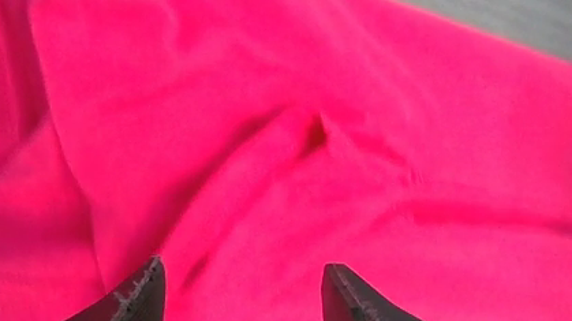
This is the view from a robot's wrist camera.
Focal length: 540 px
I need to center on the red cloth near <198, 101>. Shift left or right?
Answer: left
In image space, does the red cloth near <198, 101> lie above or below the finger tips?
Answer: above
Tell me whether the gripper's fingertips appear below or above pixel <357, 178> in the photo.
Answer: below
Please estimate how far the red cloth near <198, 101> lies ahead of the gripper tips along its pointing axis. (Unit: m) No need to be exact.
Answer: 0.10
